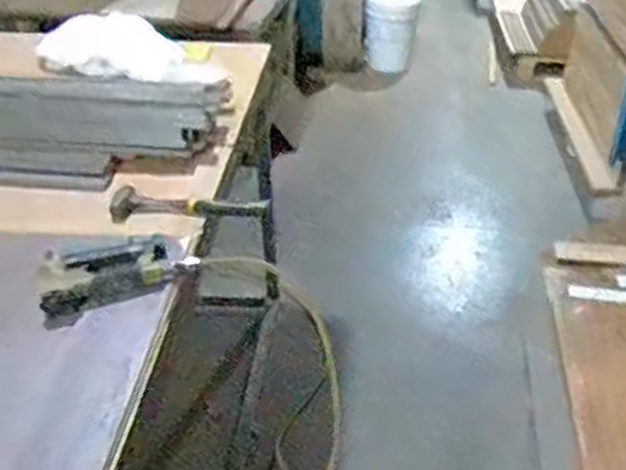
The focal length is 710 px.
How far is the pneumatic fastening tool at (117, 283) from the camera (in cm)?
107.3
